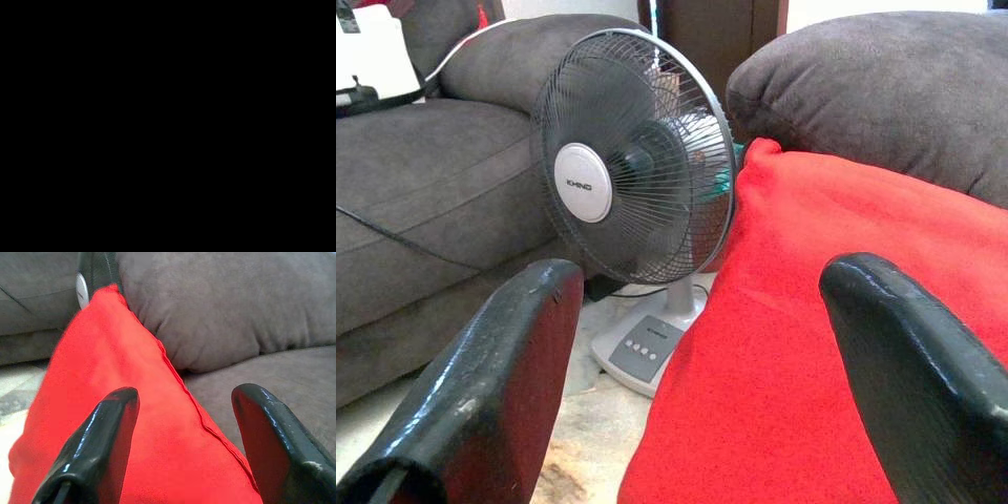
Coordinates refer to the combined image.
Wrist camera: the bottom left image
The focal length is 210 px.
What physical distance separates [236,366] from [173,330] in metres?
0.10

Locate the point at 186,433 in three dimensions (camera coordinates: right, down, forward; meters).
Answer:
(0.014, 0.045, 0.162)

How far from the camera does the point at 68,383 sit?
25.5 centimetres

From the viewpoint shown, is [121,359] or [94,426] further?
[121,359]

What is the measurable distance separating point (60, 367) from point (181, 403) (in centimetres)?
20.2

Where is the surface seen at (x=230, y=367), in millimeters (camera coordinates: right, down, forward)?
(87, -11, 293)

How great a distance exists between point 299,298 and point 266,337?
0.08 metres

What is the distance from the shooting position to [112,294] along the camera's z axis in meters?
0.33

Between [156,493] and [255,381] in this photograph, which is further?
[255,381]

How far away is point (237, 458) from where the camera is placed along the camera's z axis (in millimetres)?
151

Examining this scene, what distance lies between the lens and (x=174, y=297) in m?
0.26

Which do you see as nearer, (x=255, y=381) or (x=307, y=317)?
(x=255, y=381)

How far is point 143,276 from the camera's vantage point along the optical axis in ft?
0.92

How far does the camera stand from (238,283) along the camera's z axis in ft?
0.92

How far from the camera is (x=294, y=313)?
31.3 cm

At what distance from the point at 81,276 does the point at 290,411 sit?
23.61 inches

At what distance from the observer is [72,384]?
24.7 cm

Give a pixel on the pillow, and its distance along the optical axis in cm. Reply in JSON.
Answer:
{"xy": [147, 410], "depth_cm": 17.8}
